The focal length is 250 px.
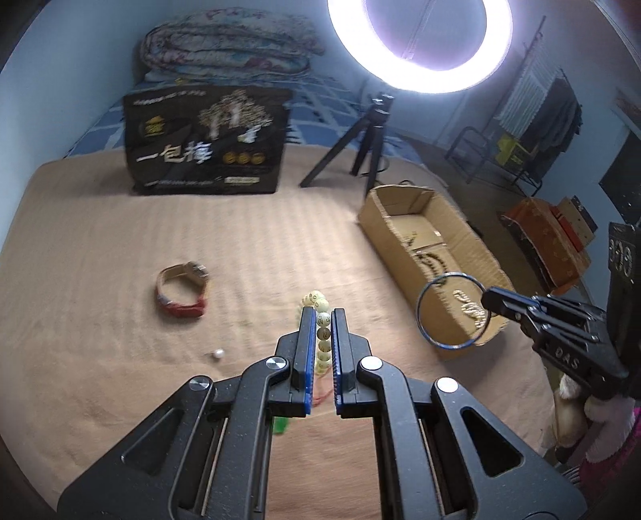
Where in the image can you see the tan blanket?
[100,380]

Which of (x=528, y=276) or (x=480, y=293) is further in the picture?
(x=528, y=276)

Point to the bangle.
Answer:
[449, 310]

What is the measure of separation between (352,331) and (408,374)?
0.09m

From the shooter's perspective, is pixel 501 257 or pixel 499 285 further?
pixel 501 257

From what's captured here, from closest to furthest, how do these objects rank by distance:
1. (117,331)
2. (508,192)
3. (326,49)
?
(117,331), (326,49), (508,192)

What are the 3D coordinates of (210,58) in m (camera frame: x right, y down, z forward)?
(-0.427, -0.750, 0.661)

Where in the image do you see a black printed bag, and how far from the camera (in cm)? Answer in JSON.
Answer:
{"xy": [206, 140], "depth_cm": 29.0}

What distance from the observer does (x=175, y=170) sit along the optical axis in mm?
298

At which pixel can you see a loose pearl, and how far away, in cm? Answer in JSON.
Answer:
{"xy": [218, 353], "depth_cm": 20.9}

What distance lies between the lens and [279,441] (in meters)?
0.17

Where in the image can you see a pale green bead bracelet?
(321,332)

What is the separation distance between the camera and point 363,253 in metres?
0.35

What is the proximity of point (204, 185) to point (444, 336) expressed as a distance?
1.258ft

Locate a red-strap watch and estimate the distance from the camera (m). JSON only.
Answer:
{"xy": [182, 290], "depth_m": 0.238}

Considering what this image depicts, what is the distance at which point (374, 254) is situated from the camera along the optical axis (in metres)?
0.36

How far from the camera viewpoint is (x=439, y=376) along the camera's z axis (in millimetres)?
259

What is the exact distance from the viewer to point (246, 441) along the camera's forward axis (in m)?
0.05

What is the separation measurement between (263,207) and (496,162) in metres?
2.23

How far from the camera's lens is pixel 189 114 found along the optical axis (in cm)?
25.5

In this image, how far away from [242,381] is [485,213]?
1797 millimetres

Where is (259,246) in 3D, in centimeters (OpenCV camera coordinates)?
(-7.8, -0.8, 30.6)

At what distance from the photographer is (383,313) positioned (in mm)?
296
